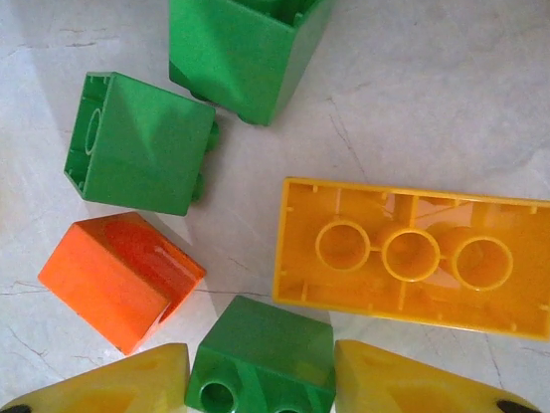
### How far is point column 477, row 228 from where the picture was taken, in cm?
Maybe 9.4 centimeters.

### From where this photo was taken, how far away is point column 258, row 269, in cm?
Roughly 12.1 centimeters from the viewpoint.

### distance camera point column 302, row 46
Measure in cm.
Around 9.6 centimeters.

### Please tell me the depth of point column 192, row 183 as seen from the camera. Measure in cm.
Somewhere near 10.8 centimeters.

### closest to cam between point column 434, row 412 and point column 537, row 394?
That would be point column 434, row 412.

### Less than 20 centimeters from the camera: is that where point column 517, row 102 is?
yep

